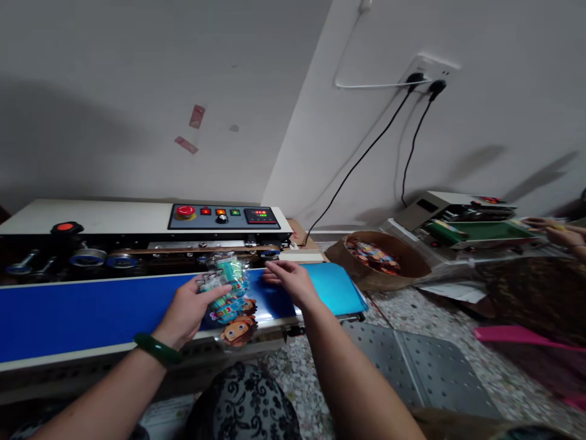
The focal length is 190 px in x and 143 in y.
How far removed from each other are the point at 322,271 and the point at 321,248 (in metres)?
0.74

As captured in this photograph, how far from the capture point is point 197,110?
0.33 meters

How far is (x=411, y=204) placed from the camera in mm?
1165

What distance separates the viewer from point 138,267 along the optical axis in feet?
1.15

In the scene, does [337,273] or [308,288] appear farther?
[337,273]

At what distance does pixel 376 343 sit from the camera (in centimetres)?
72.5

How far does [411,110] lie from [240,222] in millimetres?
769

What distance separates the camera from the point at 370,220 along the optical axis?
122.0 cm

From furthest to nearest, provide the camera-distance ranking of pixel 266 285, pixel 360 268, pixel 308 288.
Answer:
pixel 360 268 > pixel 266 285 > pixel 308 288

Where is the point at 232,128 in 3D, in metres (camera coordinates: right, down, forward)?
(-0.128, -0.253, 0.384)

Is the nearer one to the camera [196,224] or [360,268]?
[196,224]

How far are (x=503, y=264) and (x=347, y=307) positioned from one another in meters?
1.17

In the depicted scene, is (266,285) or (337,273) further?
(337,273)

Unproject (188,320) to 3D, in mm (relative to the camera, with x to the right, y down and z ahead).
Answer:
(-135, 173, 230)

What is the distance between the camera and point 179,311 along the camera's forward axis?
0.770ft

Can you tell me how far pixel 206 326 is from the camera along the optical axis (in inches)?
11.34

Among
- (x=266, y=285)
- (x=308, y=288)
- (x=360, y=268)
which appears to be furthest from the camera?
(x=360, y=268)

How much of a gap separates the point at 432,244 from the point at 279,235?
35.96 inches

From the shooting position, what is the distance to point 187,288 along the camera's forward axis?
10.64 inches

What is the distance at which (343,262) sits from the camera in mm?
1030

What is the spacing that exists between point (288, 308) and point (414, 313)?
36.09 inches

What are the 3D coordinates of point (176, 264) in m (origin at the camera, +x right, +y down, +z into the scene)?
(-0.247, 0.127, 0.372)

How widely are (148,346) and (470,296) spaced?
1367 millimetres
